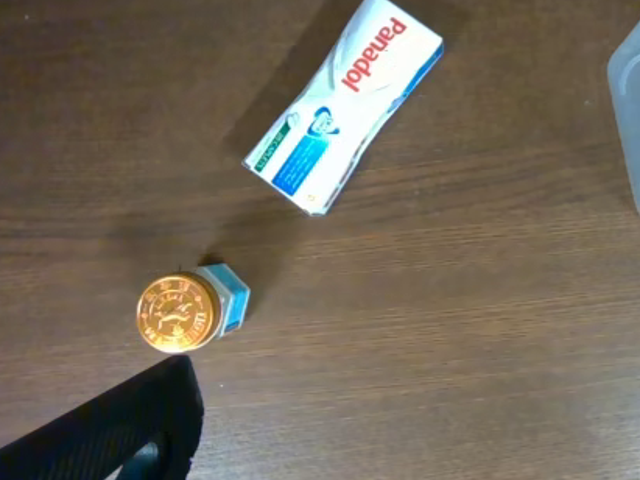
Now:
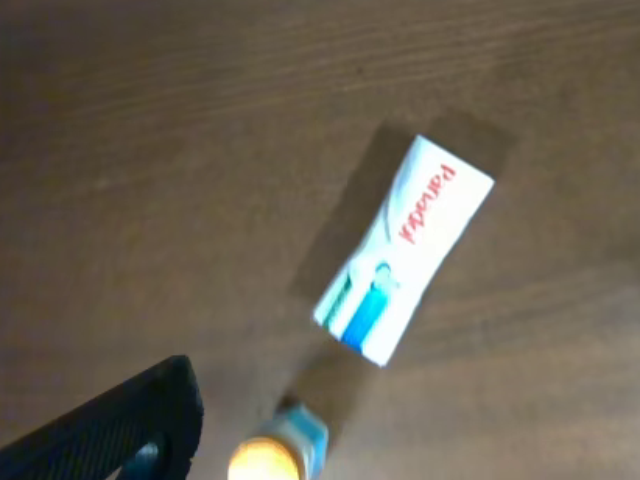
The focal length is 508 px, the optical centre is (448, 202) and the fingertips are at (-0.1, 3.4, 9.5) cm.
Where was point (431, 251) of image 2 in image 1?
[375, 98]
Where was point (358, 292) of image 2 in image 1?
[295, 135]
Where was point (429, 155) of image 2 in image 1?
[380, 7]
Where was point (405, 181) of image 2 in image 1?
[354, 30]
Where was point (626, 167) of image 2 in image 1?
[573, 53]
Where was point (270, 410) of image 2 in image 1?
[191, 265]
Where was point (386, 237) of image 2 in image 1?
[330, 83]
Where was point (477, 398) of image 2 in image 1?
[407, 266]
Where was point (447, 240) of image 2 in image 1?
[392, 91]
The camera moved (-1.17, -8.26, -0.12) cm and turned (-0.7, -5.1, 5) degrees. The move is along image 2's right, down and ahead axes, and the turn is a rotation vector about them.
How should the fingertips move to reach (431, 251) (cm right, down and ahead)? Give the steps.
Same point in image 1: (375, 98)
Lens distortion: small
Corrected for the turn = (375, 98) rotated by (0.7, 5.1, -5) degrees = (412, 97)
Parallax in y = 97 − 251 = -154 px
Pixels from centre = 97 − 202 = -105 px
Depth = (focal length × move down − pixels from centre × move ahead) / parallax = (508 × (-8.26) − (-105) × (-0.12)) / (-154) = (-4196.08 − 12.6) / (-154) = -4208.68 / (-154) = 27.3 cm
Right of the camera = (x − centre x) × depth / focal length = (431 − 448) × 27.3 / 508 = -0.9 cm
Down from the camera = (y − centre y) × depth / focal length = (251 − 202) × 27.3 / 508 = 2.6 cm
From the fingertips = (right, down, depth) − fingertips = (-0.9, 2.6, 27.3) − (-0.1, 3.4, 9.5) = (-0.8, -0.8, 17.8) cm
Between the fingers? no
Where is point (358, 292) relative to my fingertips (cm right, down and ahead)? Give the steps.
Same point in image 1: (295, 135)
Lens distortion: small
Corrected for the turn = (295, 135) rotated by (0.7, 5.1, -5) degrees = (338, 142)
Parallax in y = 142 − 292 = -150 px
Pixels from centre = 142 − 202 = -60 px
Depth = (focal length × move down − pixels from centre × move ahead) / parallax = (508 × (-8.26) − (-60) × (-0.12)) / (-150) = (-4196.08 − 7.2) / (-150) = -4203.28 / (-150) = 28.0 cm
Right of the camera = (x − centre x) × depth / focal length = (358 − 448) × 28.0 / 508 = -5.0 cm
Down from the camera = (y − centre y) × depth / focal length = (292 − 202) × 28.0 / 508 = 5.0 cm
From the fingertips = (right, down, depth) − fingertips = (-5.0, 5.0, 28.0) − (-0.1, 3.4, 9.5) = (-4.9, 1.6, 18.5) cm
Between the fingers? no
